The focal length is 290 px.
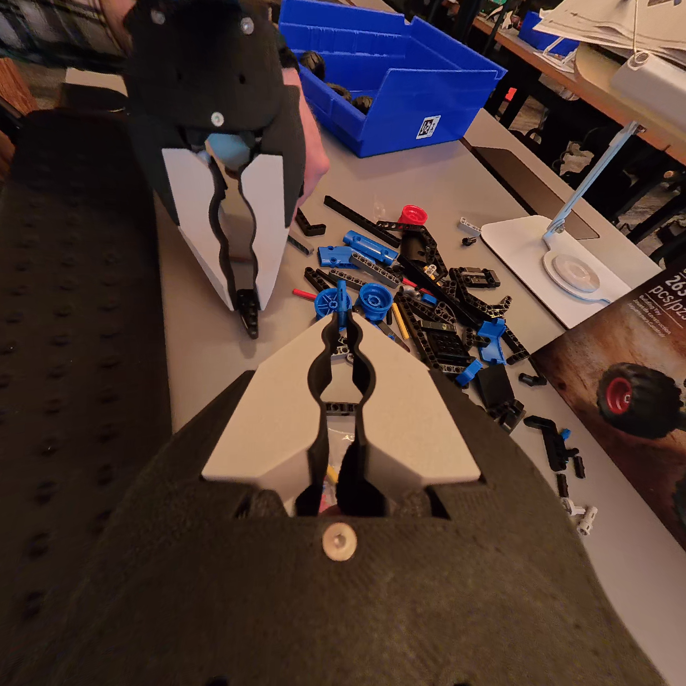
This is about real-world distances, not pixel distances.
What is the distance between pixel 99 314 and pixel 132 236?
0.257ft

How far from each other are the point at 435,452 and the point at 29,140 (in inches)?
15.94

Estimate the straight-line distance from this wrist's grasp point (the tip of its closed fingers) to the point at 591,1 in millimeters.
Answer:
418

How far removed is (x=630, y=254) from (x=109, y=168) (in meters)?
0.68

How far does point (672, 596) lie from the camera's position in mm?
195

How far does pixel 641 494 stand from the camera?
0.750ft

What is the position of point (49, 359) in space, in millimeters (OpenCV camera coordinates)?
(-169, 10, 166)

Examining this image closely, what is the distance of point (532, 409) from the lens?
251 millimetres

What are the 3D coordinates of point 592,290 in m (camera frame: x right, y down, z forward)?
(0.304, -0.064, 0.351)

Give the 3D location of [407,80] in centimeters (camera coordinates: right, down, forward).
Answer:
(7.8, -31.6, 34.6)

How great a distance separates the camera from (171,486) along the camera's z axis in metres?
0.06

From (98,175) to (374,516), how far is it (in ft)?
1.15

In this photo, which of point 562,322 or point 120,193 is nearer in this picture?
point 120,193

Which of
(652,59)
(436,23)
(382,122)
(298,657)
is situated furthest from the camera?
(436,23)

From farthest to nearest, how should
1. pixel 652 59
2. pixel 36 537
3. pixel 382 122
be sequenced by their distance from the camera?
pixel 382 122, pixel 652 59, pixel 36 537

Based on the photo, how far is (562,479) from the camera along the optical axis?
0.22m

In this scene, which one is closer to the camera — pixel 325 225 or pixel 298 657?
pixel 298 657

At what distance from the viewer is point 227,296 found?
0.20 meters

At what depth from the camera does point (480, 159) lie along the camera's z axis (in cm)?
52.2

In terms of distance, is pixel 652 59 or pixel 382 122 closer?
pixel 652 59

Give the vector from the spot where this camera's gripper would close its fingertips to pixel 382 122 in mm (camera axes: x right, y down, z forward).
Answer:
(52, -276, 226)

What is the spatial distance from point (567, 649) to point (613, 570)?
0.810 feet

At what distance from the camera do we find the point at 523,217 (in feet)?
1.41

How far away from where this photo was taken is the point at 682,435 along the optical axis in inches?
7.80

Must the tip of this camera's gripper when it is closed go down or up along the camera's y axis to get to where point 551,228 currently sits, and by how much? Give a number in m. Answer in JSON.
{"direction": "up", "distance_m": 0.140}

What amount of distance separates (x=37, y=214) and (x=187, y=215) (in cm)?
13.9

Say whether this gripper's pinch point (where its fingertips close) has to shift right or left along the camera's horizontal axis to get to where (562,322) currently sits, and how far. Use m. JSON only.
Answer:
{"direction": "right", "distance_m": 0.243}
